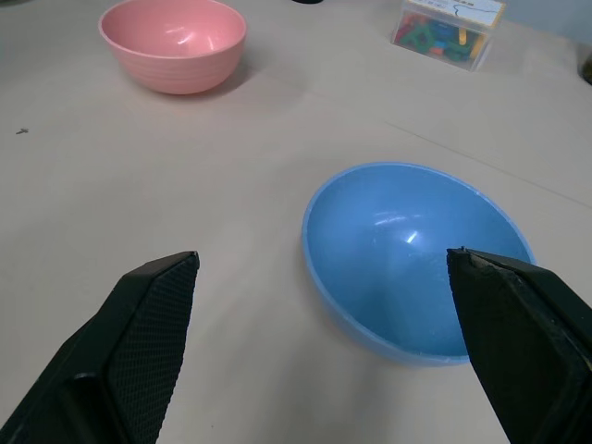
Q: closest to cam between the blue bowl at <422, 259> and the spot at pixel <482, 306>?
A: the spot at pixel <482, 306>
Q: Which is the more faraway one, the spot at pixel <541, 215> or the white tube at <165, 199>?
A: not in view
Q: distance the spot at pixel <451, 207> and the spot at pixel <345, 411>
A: 6.0 inches
